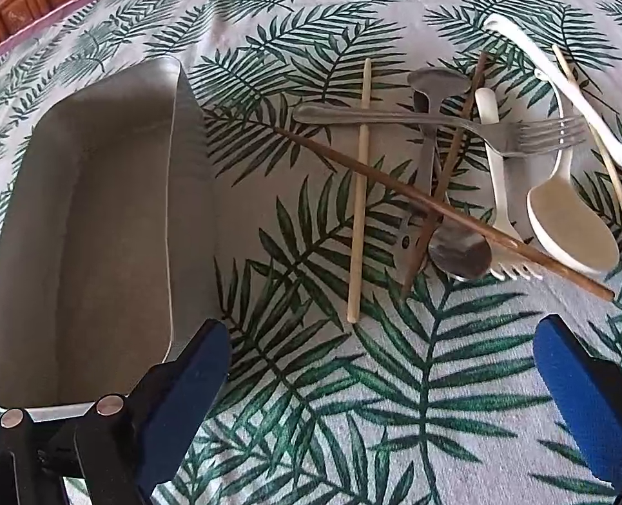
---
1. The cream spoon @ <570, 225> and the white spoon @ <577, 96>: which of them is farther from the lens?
The white spoon
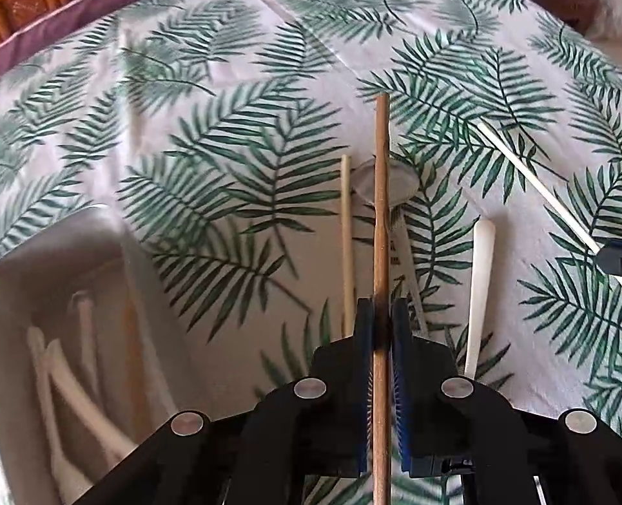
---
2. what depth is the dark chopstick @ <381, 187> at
About 15.9 centimeters
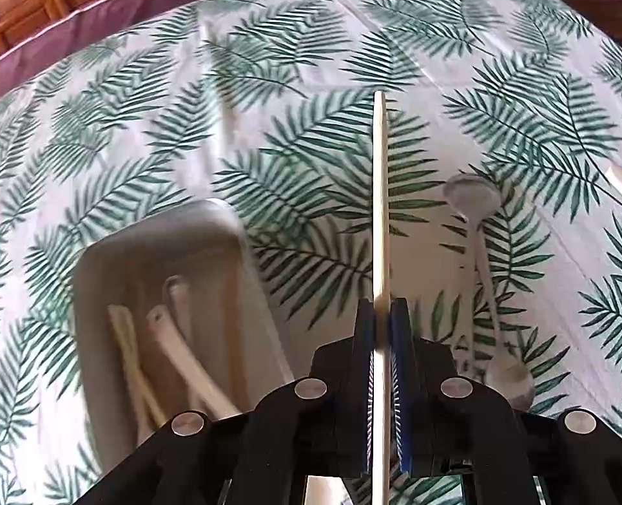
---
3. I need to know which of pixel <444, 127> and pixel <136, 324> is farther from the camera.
Pixel <444, 127>
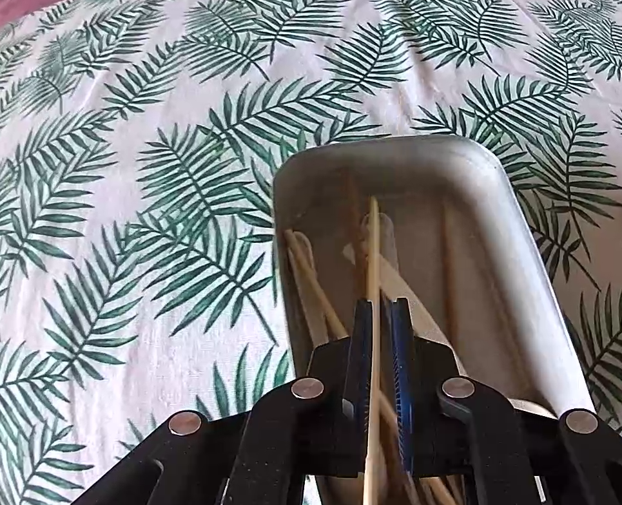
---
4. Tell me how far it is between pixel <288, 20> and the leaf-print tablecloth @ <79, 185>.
About 24.7 centimeters
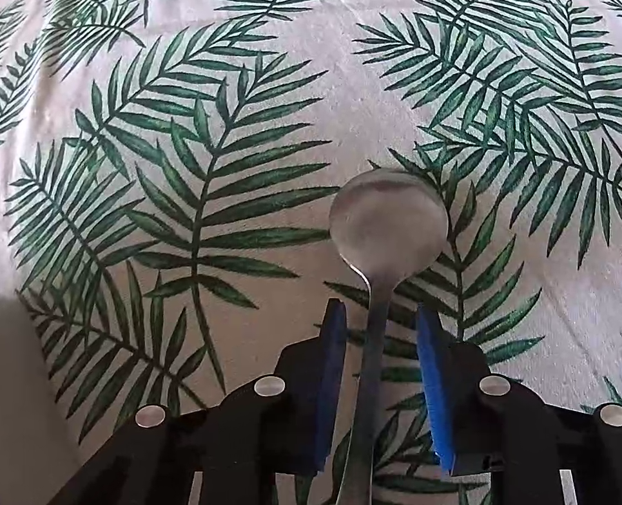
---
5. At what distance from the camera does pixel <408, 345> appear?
About 13.2 centimeters
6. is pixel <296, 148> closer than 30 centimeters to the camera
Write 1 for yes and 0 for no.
1
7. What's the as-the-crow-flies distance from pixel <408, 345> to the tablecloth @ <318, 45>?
About 14.8 centimeters
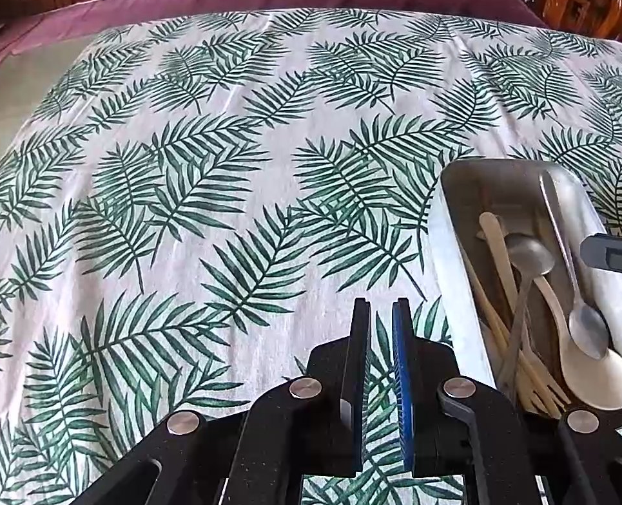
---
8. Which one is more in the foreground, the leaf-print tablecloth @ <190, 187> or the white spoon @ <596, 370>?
The white spoon
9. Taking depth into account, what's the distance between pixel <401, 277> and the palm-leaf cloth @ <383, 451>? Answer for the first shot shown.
About 8.0 centimeters
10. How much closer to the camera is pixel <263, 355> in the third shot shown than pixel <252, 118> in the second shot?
5.9 centimeters
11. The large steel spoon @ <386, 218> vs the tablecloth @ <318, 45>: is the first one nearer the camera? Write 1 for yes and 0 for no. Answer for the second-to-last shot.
1
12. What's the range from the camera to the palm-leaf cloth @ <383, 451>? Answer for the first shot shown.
About 14.6 centimeters
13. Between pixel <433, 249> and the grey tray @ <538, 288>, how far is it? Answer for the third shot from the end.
About 7.2 centimeters
